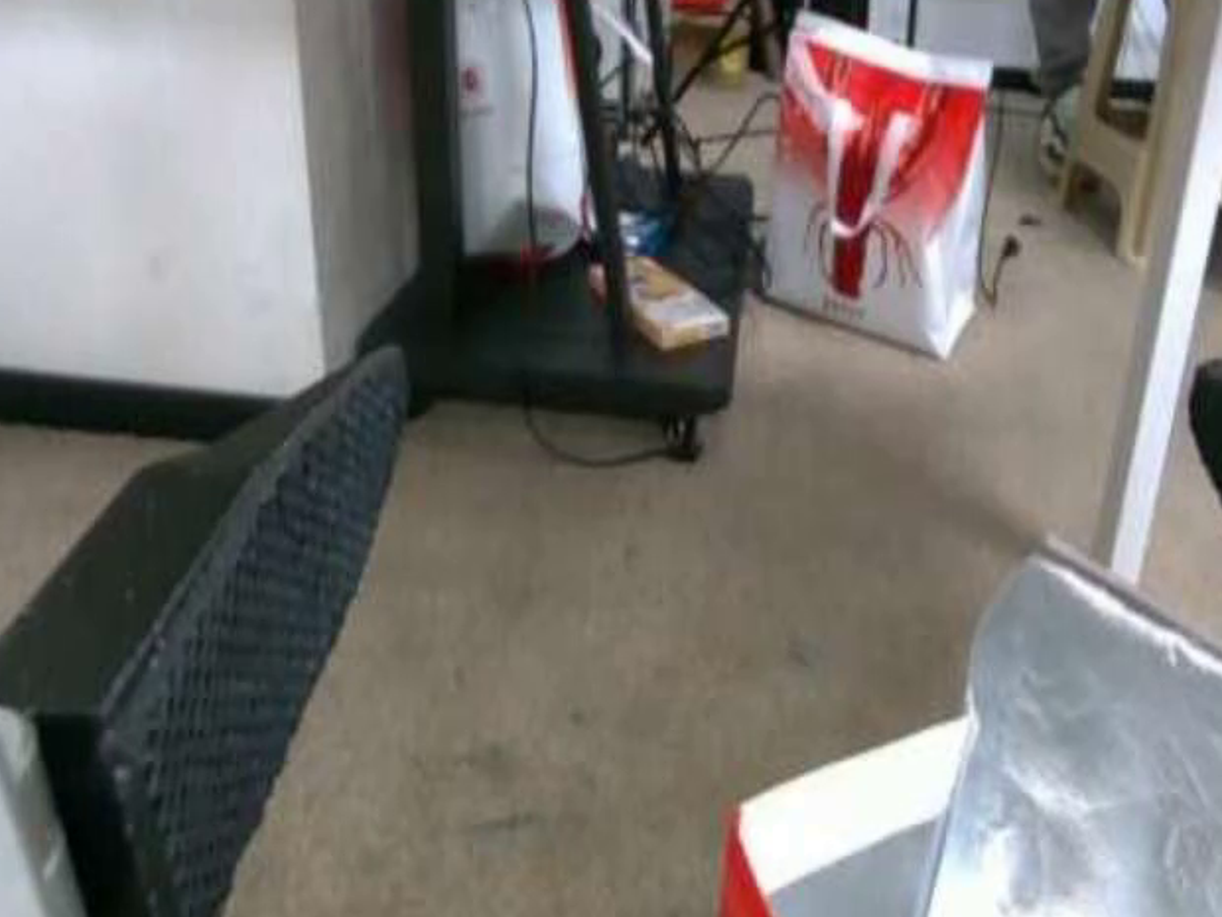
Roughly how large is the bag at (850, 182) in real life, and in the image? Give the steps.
Real span ~ 28.7 cm
Edge pixels: (775, 176), (982, 194)
Span in the image = sqrt((982 - 775)**2 + (194 - 176)**2) = 208 px
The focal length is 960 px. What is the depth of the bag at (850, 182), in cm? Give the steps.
Distance from the camera = focal length * real span / span in the image = 960 * 28.7 / 208 = 132.5 cm
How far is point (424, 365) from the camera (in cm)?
105.4
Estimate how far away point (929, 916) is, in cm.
33.2
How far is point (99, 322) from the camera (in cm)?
100.3
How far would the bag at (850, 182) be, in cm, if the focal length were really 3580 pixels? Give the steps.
Distance from the camera = focal length * real span / span in the image = 3580 * 28.7 / 208 = 494.0 cm
